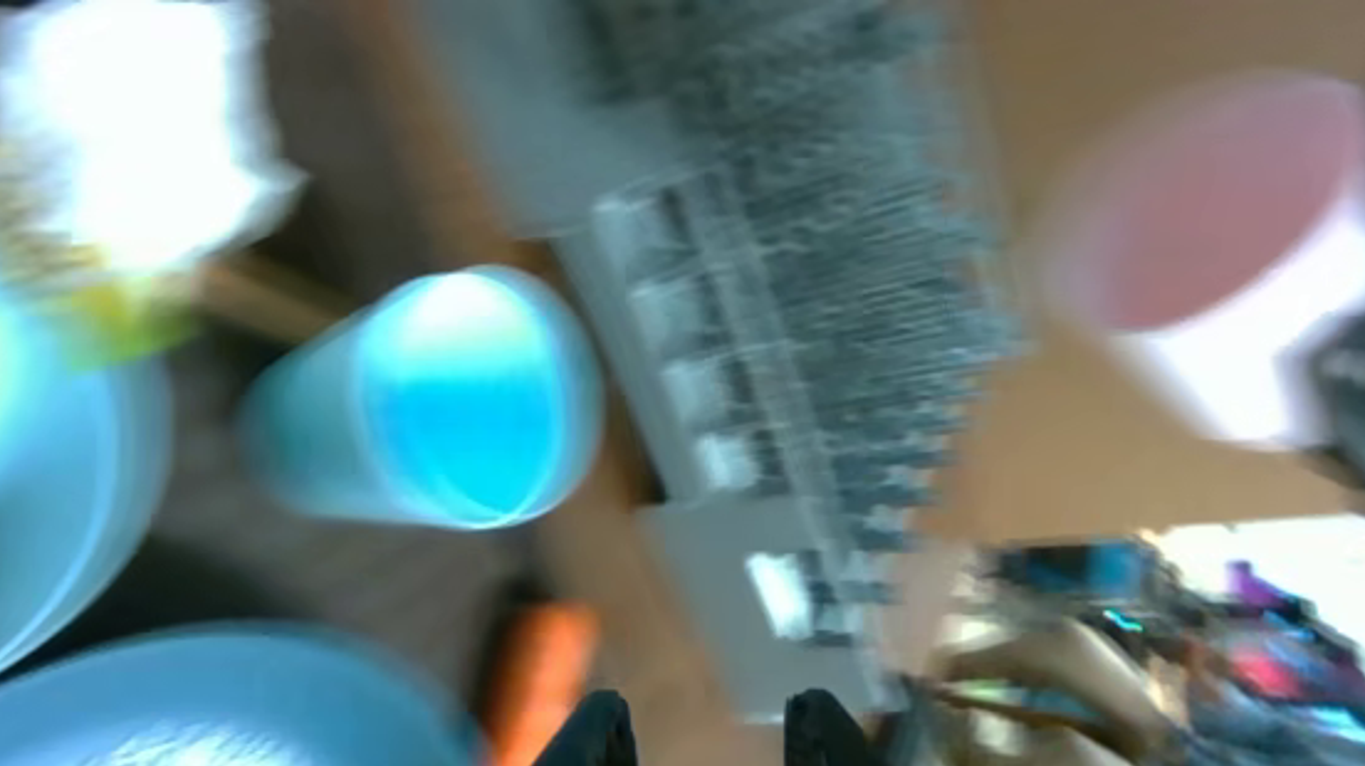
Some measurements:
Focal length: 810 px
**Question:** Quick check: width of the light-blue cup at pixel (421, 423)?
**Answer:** I'd put it at 67 mm.

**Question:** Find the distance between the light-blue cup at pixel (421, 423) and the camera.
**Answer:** 286 mm or so.

